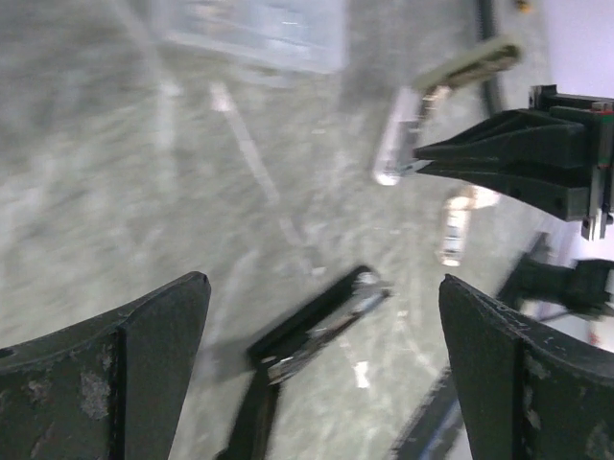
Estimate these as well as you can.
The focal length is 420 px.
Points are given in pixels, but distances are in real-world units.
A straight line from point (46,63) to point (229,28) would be 0.107 metres long.
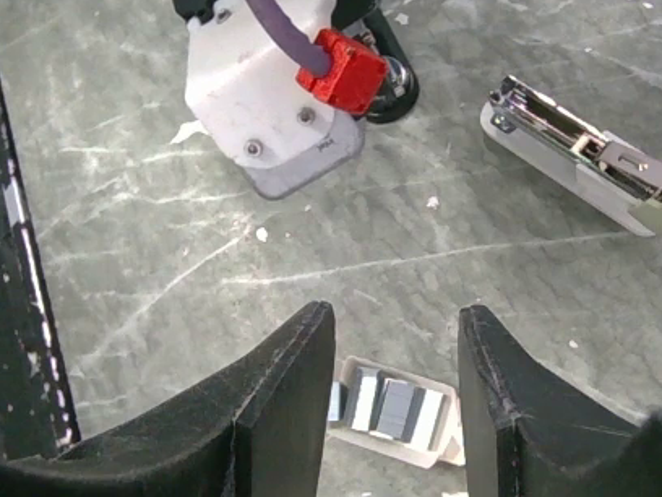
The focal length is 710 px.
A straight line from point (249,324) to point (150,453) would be 0.299 metres long.
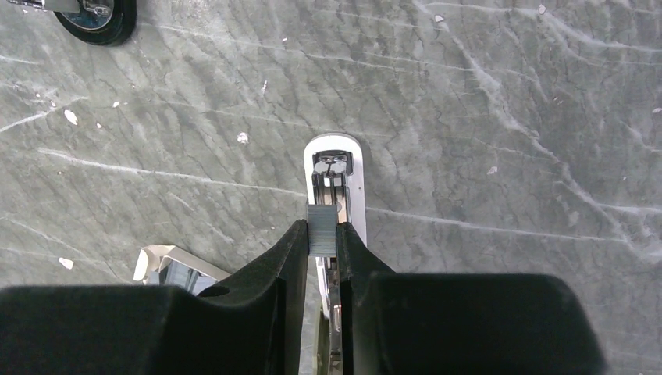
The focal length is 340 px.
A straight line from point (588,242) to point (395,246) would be 0.107 metres long.
